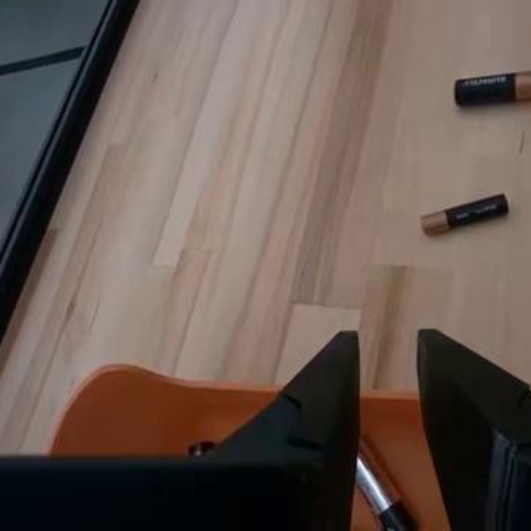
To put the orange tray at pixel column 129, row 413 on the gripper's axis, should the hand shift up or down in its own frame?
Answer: Move down.
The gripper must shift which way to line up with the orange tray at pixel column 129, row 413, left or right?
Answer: It's left for the orange tray at pixel column 129, row 413.
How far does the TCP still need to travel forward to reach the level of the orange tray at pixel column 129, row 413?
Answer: Something like 86 millimetres.
